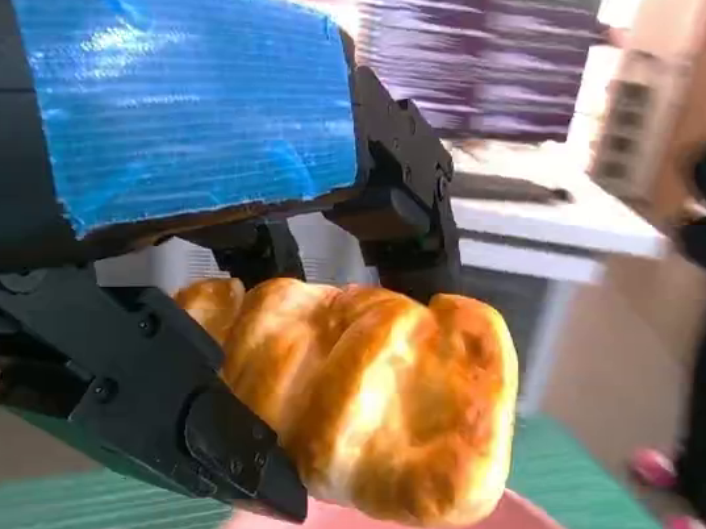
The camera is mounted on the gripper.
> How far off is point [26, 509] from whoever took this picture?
Approximately 35.6 cm.
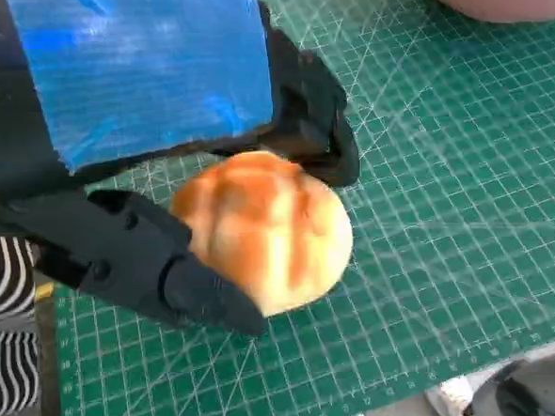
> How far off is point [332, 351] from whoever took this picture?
Approximately 16.1 cm.
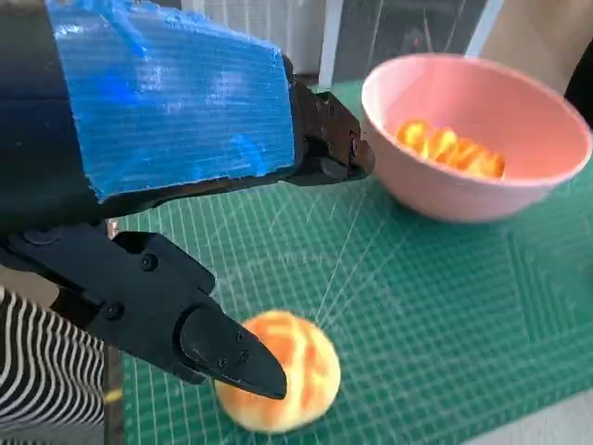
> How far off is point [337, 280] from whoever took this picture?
Approximately 31.0 cm.
